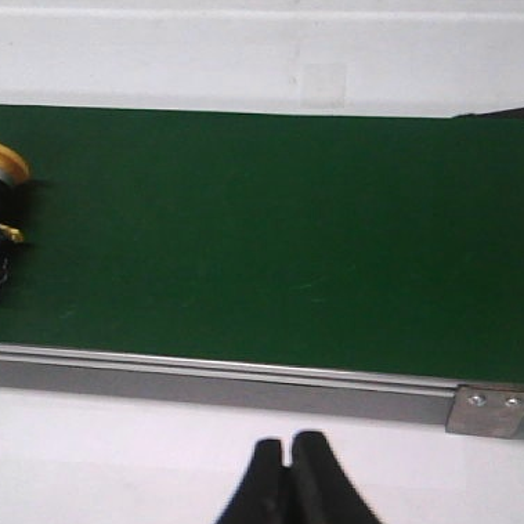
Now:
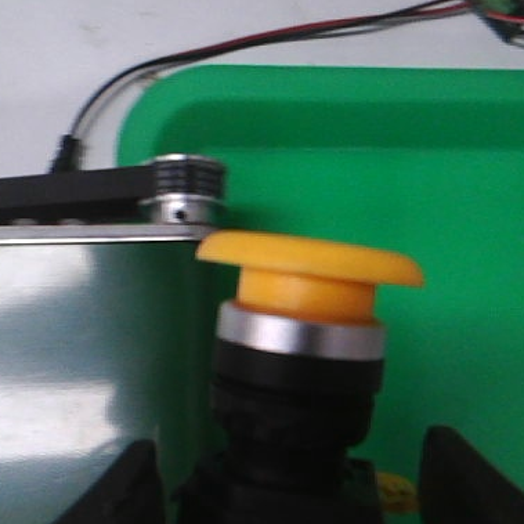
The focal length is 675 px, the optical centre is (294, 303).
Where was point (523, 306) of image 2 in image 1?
out of view
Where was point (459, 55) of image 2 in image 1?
out of view
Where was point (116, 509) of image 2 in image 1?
on the gripper
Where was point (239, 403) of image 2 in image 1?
moved
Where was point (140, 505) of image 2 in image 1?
on the gripper
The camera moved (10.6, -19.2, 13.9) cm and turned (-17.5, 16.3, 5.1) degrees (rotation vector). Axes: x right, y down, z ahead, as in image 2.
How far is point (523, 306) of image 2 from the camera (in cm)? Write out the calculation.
Match in image 1: out of view, so can't triangulate
Depth by eye: about 28.6 cm
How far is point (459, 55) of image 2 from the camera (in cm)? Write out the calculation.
Match in image 1: out of view, so can't triangulate
Depth by eye: about 29.3 cm
